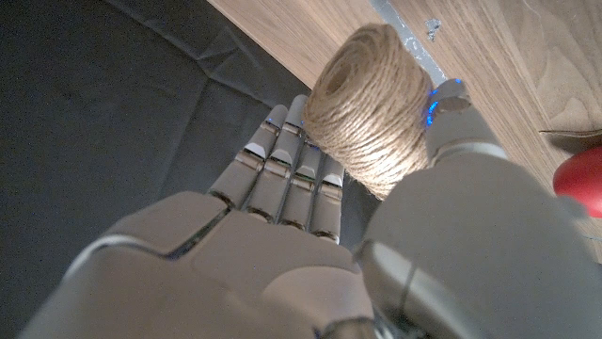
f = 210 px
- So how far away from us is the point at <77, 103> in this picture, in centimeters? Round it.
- About 35cm.
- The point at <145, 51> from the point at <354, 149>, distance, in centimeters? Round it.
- Estimated: 44cm.
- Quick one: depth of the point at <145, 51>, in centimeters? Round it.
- 37cm, roughly.
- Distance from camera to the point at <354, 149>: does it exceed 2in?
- Yes.
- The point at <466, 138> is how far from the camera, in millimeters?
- Maybe 74mm.
